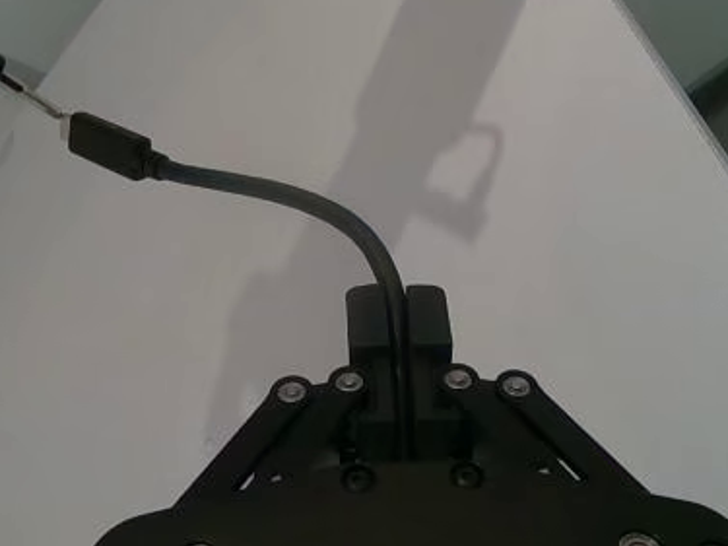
Operator: Which has the larger distance to the camera, the point at x=319, y=455 or the point at x=344, y=508? Reply in plain English.
Robot: Given the point at x=319, y=455 and the point at x=344, y=508, the farther one from the lens is the point at x=319, y=455.
Operator: Need depth of the point at x=635, y=133 from the camera. Reply in plain English.
Robot: From the lens, the point at x=635, y=133 is about 10.3 inches away.
Operator: Is the camera more than 20 inches away from the point at x=313, y=350? Write 1 for yes and 0 for no.
Robot: 0
Operator: What's the camera depth reading for the point at x=478, y=327? Reply in plain English.
Robot: The estimated depth of the point at x=478, y=327 from the camera is 11.3 inches.
